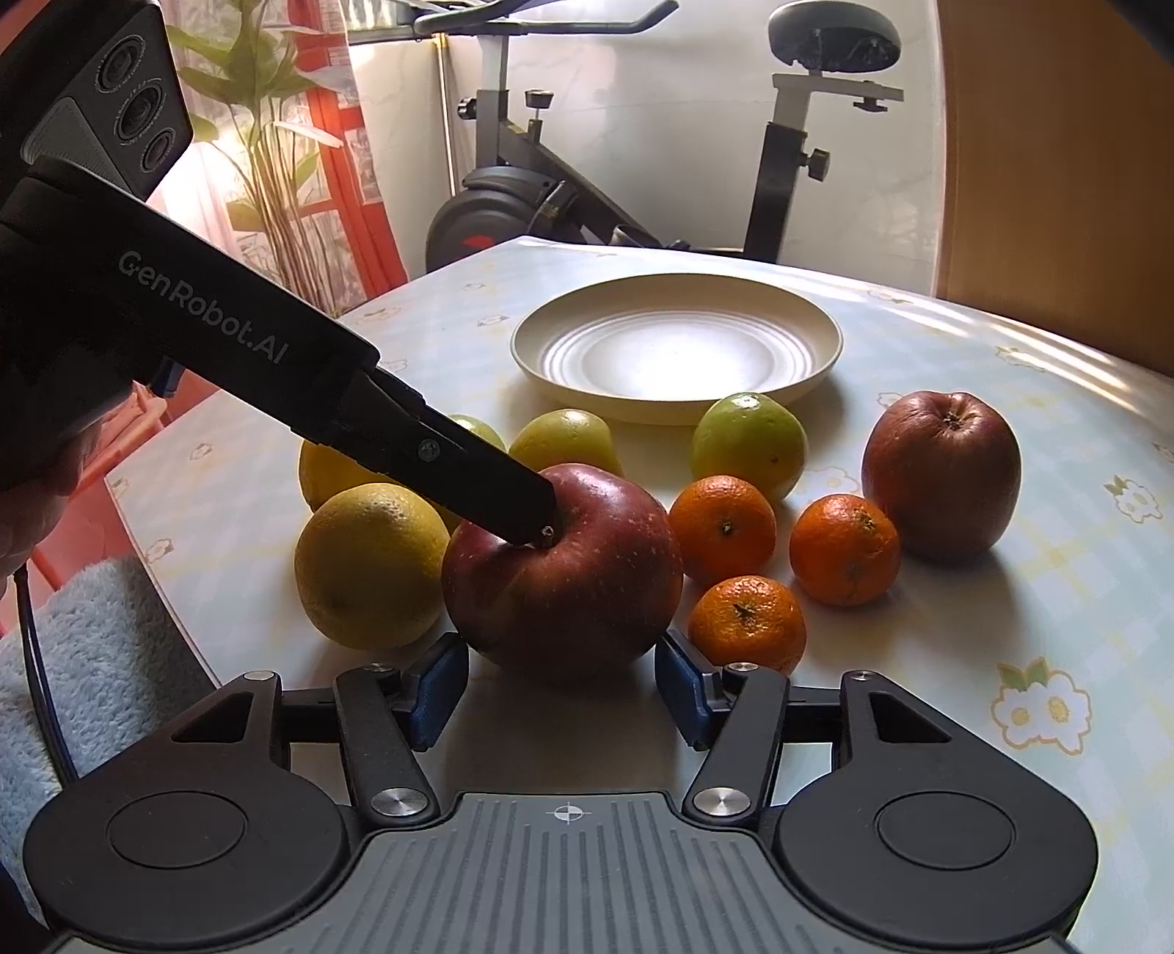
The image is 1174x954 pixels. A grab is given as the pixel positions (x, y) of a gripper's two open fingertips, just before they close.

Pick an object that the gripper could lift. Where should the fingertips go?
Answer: [[795, 515], [866, 646]]

